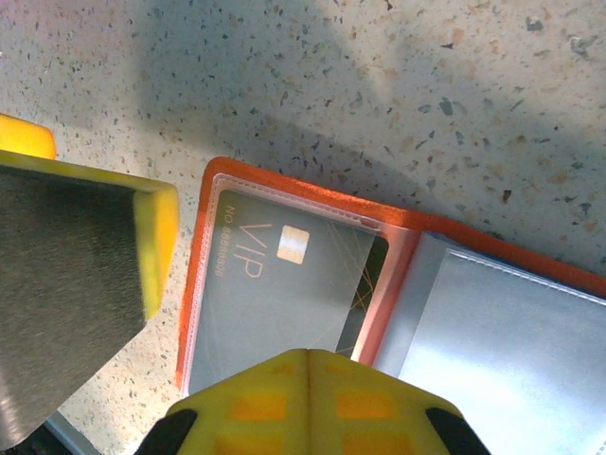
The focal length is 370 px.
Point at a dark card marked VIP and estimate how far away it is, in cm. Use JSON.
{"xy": [303, 270], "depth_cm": 11.5}
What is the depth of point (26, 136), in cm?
15.8
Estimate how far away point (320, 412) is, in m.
0.062
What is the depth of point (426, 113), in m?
0.107
